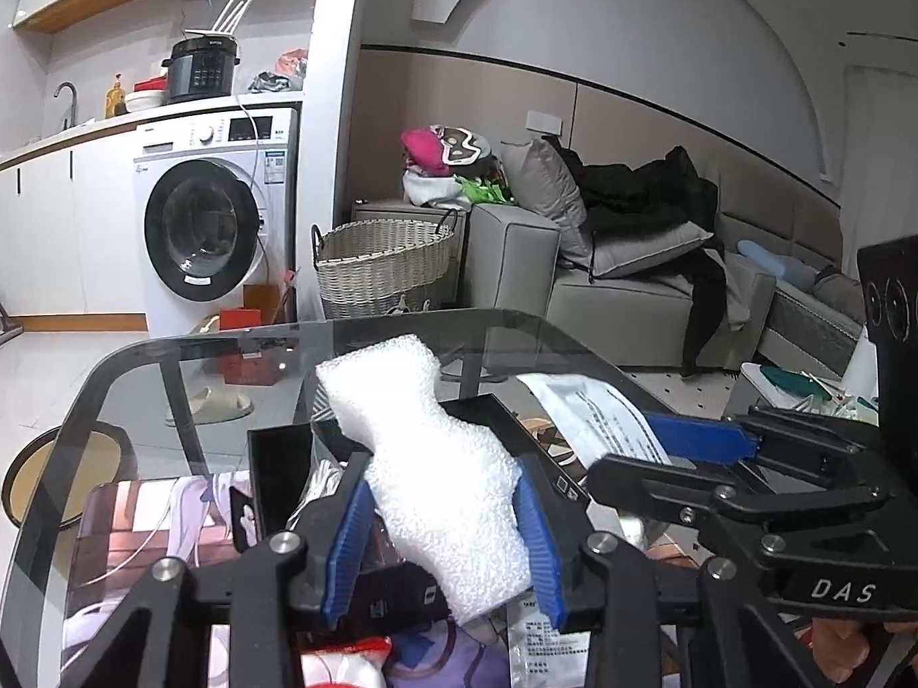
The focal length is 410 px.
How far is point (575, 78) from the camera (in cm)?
160.6
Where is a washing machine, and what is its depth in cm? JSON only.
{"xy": [214, 179], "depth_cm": 105.2}
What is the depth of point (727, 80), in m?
1.630
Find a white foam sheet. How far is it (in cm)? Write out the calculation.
Location: (442, 479)
Opposite edges: (375, 500), (500, 443)
Apparent size = sqrt((500 - 375)^2 + (500 - 443)^2) = 137 px
True size: about 3.9 cm
Depth = focal length * true size / apparent size = 410 * 3.9 / 137 = 11.7 cm
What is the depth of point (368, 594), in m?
0.170
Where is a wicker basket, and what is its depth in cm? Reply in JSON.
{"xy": [371, 267], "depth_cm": 110.8}
